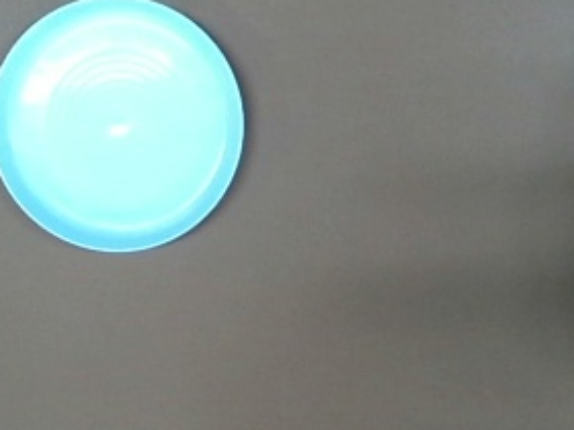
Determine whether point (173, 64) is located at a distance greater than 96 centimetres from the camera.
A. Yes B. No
B. No
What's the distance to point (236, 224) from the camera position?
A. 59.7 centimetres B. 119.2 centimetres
A. 59.7 centimetres
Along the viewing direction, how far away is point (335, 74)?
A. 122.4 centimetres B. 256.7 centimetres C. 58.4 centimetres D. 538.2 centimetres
C. 58.4 centimetres
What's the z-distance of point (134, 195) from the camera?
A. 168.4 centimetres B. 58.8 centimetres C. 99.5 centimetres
B. 58.8 centimetres
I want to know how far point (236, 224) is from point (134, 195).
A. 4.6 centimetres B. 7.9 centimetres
B. 7.9 centimetres
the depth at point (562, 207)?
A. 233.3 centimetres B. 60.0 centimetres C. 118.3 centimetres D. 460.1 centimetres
B. 60.0 centimetres
